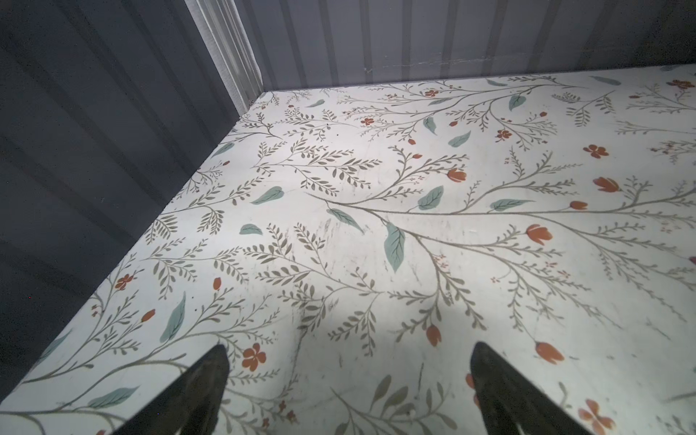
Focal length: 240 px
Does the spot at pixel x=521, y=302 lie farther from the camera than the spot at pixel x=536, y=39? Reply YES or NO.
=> NO
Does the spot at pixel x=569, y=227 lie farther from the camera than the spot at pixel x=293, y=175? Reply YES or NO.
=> NO
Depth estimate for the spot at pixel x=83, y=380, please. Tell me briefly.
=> Maybe 15 centimetres.
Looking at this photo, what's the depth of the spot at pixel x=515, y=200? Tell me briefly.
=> Close to 19 centimetres.
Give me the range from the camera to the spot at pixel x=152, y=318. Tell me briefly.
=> Its depth is about 17 centimetres.
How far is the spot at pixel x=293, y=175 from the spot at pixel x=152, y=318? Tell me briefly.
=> approx 16 centimetres
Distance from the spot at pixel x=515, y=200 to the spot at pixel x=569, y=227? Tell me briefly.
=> Just about 4 centimetres.
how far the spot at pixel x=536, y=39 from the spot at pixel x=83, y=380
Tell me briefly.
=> Best guess: 54 centimetres.
